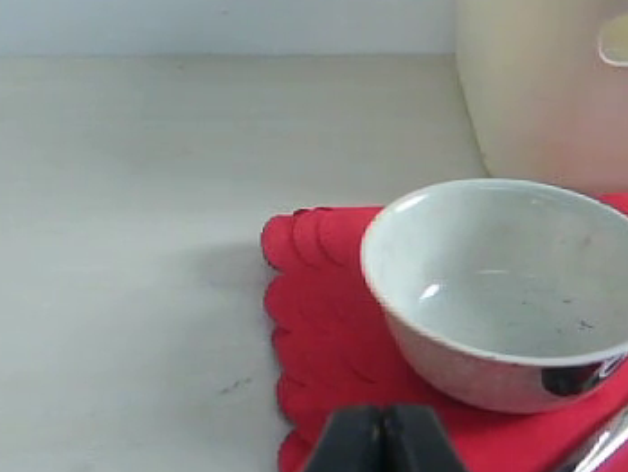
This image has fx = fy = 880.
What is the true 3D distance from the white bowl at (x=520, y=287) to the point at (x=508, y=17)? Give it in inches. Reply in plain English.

Straight line: 5.5 in.

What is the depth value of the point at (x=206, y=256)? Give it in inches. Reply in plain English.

Maybe 17.7 in.

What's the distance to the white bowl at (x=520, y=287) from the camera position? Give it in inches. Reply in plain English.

The depth is 15.7 in.

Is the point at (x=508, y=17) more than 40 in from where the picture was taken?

no

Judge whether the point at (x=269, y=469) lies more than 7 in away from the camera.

yes

